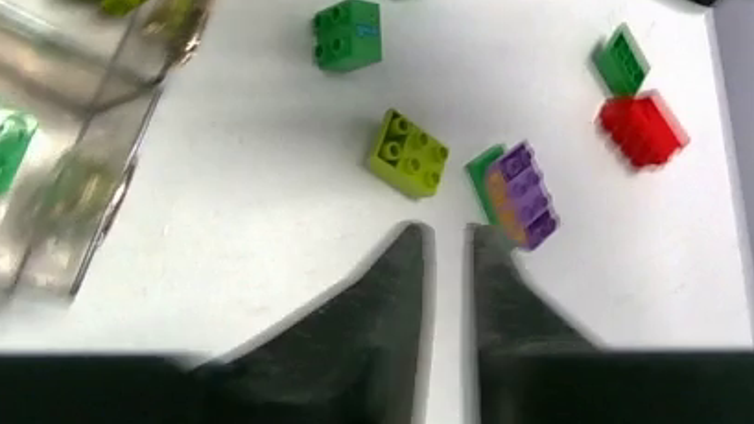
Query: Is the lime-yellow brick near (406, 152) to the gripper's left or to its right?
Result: From what I can see, left.
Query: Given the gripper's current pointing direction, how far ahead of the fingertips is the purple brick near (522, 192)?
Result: It's 189 millimetres.
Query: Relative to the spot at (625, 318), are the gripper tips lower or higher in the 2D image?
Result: In the 2D image, the gripper tips appear higher than the spot at (625, 318).
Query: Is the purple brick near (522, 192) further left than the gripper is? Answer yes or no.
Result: no
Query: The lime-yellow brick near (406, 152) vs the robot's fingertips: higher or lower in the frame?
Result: The lime-yellow brick near (406, 152) is higher in the frame.
